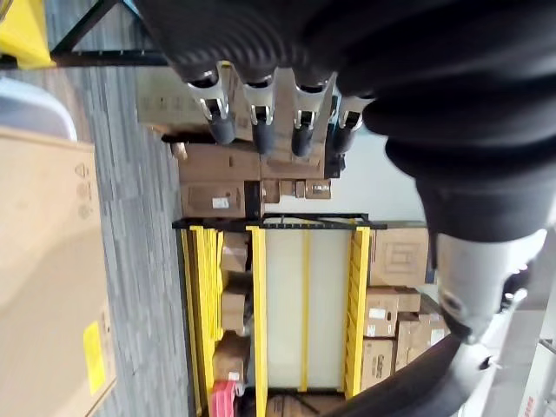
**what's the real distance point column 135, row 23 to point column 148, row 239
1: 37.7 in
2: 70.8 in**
1

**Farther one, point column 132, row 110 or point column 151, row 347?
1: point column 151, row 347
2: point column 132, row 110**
1

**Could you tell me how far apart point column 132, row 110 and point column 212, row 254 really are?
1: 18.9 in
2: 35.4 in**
2

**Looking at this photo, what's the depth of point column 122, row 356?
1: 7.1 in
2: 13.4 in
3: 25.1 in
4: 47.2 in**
4

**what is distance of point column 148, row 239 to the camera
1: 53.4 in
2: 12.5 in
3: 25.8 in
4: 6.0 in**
1

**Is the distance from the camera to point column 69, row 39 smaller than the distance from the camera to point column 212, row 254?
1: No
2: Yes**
2

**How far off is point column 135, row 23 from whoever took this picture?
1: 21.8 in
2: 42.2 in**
2

